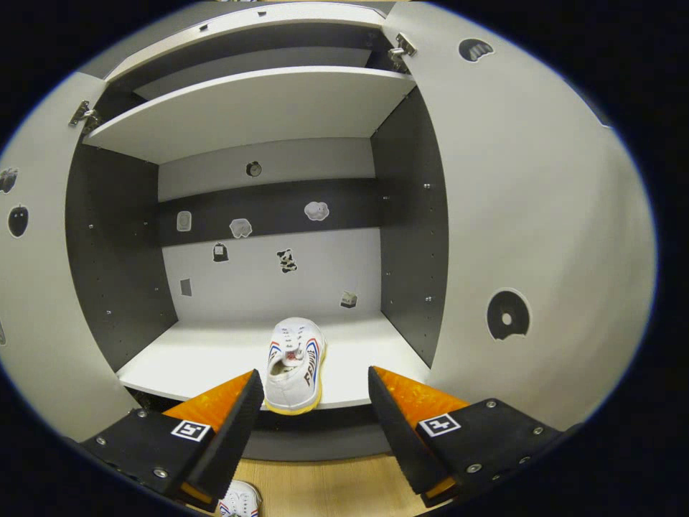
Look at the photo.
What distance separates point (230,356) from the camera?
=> 32.2 cm
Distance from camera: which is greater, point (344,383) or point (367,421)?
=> point (367,421)
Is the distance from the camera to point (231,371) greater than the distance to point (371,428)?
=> nope
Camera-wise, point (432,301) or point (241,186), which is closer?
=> point (432,301)
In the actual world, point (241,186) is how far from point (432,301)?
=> 42.4 cm
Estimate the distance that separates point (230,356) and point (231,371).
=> 4.8 cm
